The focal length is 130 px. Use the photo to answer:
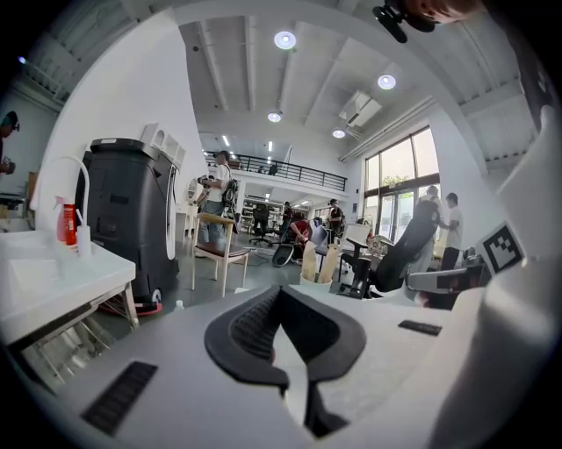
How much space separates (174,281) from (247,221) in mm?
4811

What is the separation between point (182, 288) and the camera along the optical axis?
919 millimetres

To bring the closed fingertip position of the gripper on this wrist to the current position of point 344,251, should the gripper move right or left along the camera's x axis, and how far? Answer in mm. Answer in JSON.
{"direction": "right", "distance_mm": 1099}

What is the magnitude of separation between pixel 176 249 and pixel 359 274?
2415 mm

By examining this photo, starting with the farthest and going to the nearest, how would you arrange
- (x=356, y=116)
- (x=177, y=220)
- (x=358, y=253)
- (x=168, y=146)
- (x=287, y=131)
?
(x=287, y=131) > (x=356, y=116) > (x=177, y=220) > (x=168, y=146) > (x=358, y=253)

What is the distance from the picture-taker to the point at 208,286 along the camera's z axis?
108.8 centimetres

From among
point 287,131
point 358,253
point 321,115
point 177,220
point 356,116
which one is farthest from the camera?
point 287,131

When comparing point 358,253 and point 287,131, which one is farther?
point 287,131

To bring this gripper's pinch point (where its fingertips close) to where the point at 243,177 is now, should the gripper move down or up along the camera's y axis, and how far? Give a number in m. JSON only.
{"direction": "up", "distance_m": 1.991}

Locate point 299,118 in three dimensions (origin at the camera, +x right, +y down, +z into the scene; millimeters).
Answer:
(994, -4959, 5374)

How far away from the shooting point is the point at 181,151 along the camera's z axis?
6.544 ft

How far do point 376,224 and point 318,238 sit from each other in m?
4.528

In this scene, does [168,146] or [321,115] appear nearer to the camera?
[168,146]

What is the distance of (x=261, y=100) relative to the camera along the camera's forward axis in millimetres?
4571

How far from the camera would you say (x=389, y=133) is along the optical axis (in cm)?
388.6

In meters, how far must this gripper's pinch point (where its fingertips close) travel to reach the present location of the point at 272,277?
1.649

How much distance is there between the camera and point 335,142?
620.9cm

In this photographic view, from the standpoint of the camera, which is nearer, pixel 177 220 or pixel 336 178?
pixel 177 220

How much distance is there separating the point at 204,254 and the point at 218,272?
63.5 centimetres

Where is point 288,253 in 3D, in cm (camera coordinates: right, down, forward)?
(15.5, 54.2, 217.4)

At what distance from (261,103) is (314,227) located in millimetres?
6277

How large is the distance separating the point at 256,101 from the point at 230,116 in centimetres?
139.7

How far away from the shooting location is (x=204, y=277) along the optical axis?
1228mm

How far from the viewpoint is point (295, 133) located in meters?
5.837

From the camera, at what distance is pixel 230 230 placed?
87.5 cm

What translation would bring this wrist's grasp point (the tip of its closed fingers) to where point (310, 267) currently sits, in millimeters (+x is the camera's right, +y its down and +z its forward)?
(67, 59, 195)

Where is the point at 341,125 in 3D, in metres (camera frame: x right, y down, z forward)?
(2.843, -4.415, 4.959)
